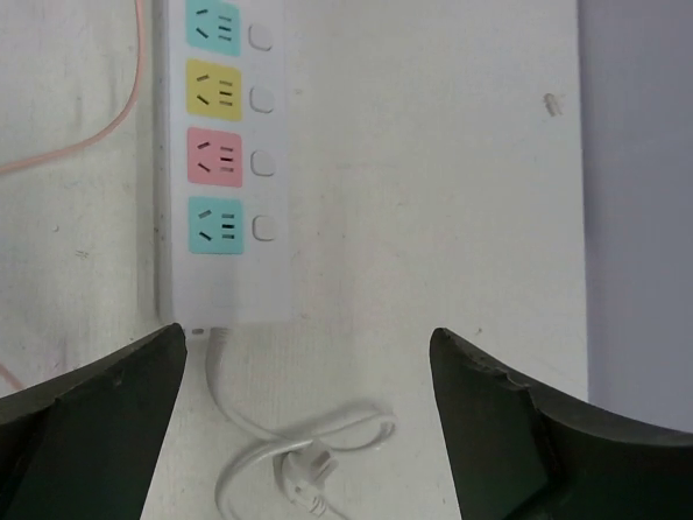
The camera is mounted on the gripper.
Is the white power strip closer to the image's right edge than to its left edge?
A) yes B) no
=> B
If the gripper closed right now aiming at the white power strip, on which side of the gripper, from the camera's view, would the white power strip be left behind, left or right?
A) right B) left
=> B
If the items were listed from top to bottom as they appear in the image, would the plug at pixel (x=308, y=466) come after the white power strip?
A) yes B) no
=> A
